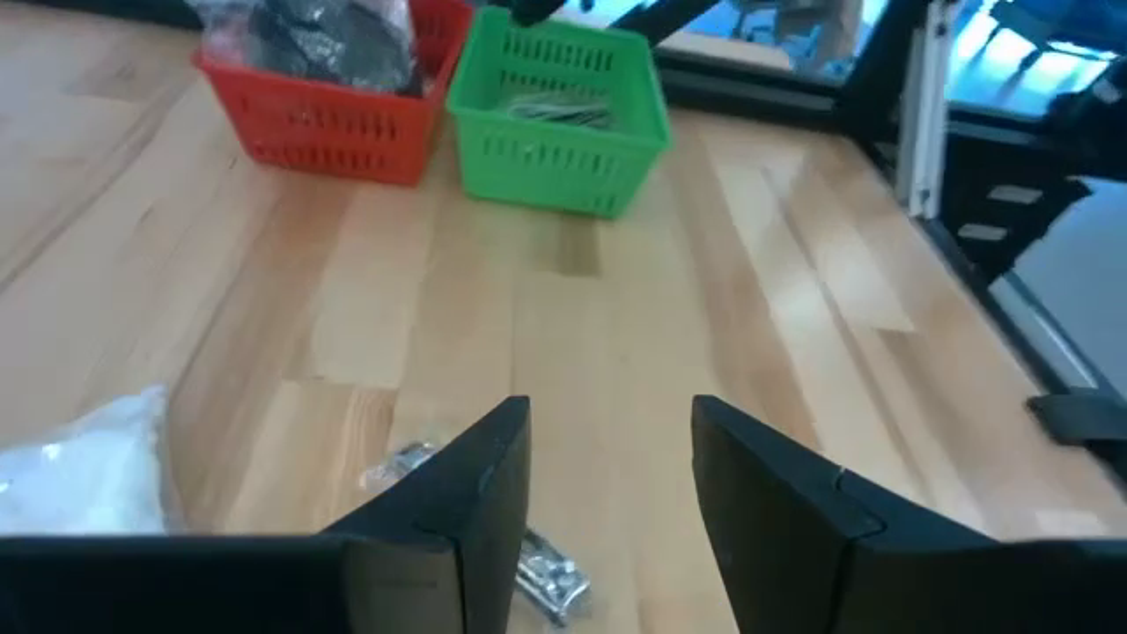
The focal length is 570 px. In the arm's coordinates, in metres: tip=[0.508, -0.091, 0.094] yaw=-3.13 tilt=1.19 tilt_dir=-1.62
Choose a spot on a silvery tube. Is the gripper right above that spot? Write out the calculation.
Silvery tube: at (550, 578)
Where the gripper would land: (550, 616)
Offset right in the picture ~ 0.000 m
Offset up in the picture ~ 0.011 m
Picture right, in the arm's axes = (cos(yaw), sin(yaw)) = (cos(-3.13), sin(-3.13)) = (-1.000, -0.012)
Picture up, in the arm's axes = (-sin(yaw), cos(yaw)) = (0.012, -1.000)
Move = offset right * picture right + offset up * picture up = 0.000 * (-1.000, -0.012) + 0.011 * (0.012, -1.000) = (0.000, -0.011) m
Target = tip + move = (0.508, -0.091) + (0.000, -0.011) = (0.508, -0.102) m
Length of the move = sqrt(0.000**2 + (-0.011)**2) = 0.011 m
Lined up (within 0.02 m)? 0.011 < 0.02, so yes
